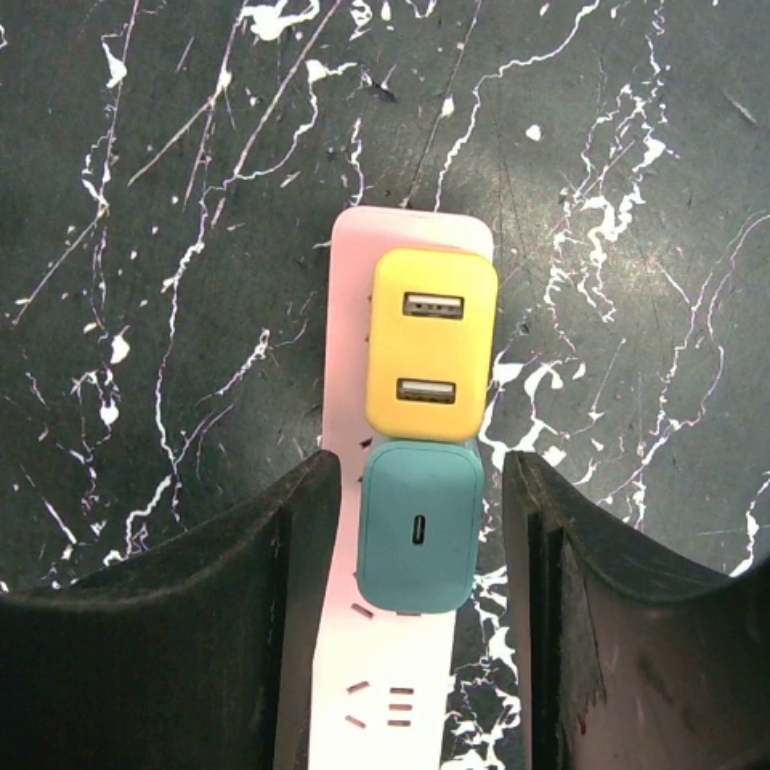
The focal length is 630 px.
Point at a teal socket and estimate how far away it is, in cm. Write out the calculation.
Position in the image: (419, 485)
Opposite edges: (360, 523), (478, 530)
Size in the image = √((478 − 360)² + (530 − 523)²) = 118 px
Actual size ≈ 2.7 cm
Distance from the camera = focal length × actual size ÷ size in the image = 630 × 2.7 ÷ 118 = 14.4 cm
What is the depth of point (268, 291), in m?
0.198
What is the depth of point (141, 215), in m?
0.191
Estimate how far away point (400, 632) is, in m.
0.198
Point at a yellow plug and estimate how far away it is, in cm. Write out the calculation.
Position in the image: (433, 297)
Opposite edges: (423, 438), (438, 250)
Size in the image = √((438 − 423)² + (438 − 250)²) = 189 px
Actual size ≈ 4.0 cm
Distance from the camera = focal length × actual size ÷ size in the image = 630 × 4.0 ÷ 189 = 13.3 cm
